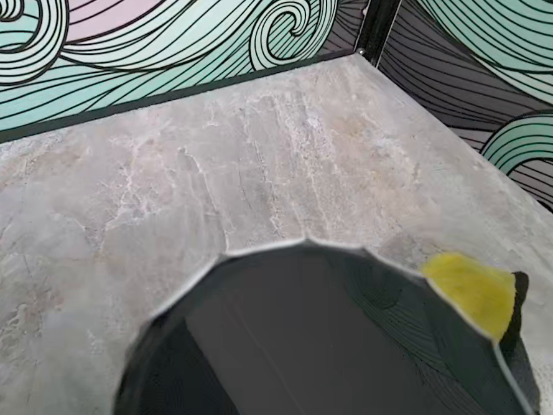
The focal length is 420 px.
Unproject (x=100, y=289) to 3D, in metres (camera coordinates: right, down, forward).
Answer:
(-0.134, 0.059, 0.315)

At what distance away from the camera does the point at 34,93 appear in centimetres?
42.4

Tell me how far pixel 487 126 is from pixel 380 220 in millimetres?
258

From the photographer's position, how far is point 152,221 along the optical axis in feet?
1.194

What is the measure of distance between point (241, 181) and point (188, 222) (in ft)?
0.232

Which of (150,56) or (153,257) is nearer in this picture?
(153,257)

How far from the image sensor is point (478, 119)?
56.8 cm

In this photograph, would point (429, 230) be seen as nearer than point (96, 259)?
No

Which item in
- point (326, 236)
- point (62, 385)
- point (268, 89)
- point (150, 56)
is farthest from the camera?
point (268, 89)

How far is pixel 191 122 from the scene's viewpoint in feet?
1.505

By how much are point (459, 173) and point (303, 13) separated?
0.923 ft

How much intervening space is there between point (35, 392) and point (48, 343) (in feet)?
0.103

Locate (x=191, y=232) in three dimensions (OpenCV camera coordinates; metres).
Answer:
(-0.074, 0.022, 0.364)

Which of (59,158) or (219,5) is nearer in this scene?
(59,158)

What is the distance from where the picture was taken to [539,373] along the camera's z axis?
0.329 metres

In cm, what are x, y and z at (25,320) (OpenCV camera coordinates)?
(-17.7, 7.5, 28.9)

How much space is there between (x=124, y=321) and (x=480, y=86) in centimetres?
50.4

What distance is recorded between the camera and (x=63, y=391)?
0.264 metres

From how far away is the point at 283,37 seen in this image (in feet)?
1.879

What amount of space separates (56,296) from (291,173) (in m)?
0.239

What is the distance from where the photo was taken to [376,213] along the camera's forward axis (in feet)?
1.370

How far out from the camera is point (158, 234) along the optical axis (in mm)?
356

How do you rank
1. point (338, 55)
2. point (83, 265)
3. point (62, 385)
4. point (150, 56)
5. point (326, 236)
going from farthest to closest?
point (338, 55) → point (150, 56) → point (326, 236) → point (83, 265) → point (62, 385)
